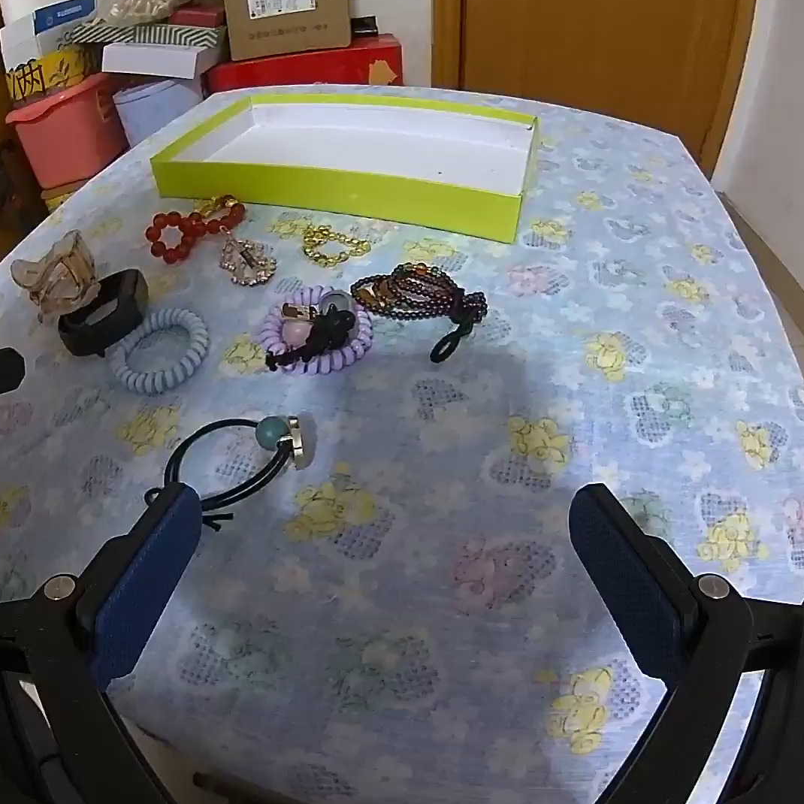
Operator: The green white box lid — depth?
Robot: 0.328 metres
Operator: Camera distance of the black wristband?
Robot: 0.203 metres
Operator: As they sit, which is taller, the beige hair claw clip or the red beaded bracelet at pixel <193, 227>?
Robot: the beige hair claw clip
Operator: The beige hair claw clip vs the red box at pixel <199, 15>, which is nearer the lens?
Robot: the beige hair claw clip
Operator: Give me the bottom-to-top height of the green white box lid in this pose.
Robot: 0.032 metres
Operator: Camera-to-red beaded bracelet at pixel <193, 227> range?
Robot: 0.270 metres
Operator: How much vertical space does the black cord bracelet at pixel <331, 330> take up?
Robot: 0.019 metres
